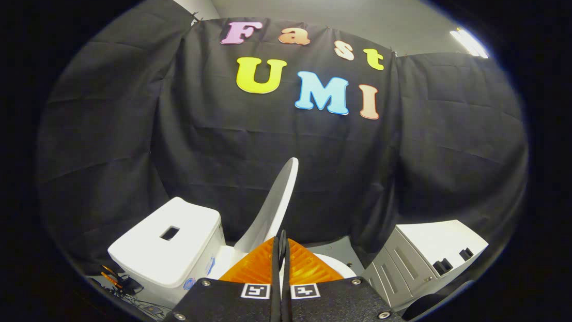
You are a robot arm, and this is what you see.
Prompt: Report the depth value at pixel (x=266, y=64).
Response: 977 millimeters.

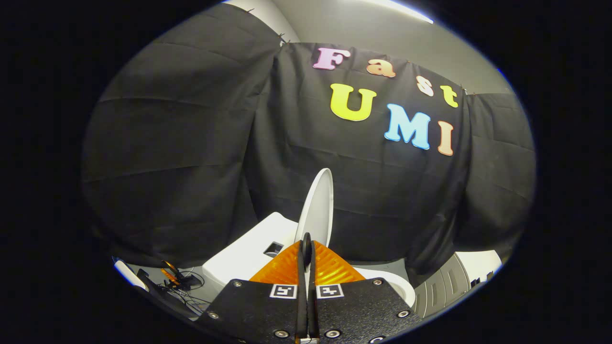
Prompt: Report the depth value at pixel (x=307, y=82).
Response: 974 millimeters.

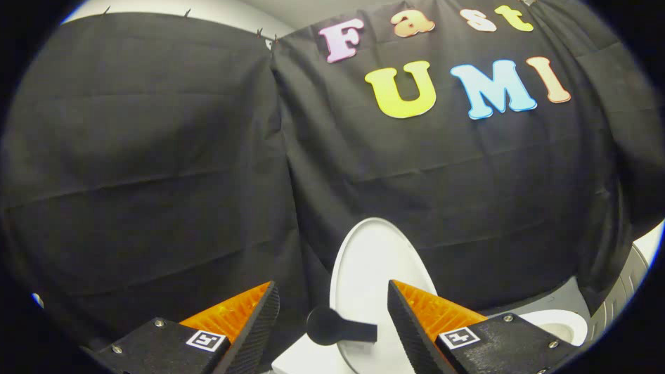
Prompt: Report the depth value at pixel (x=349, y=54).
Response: 1118 millimeters.

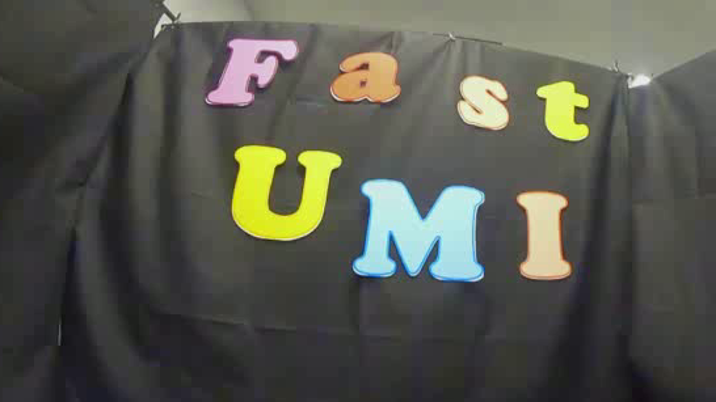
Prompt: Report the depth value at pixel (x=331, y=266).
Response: 1161 millimeters.

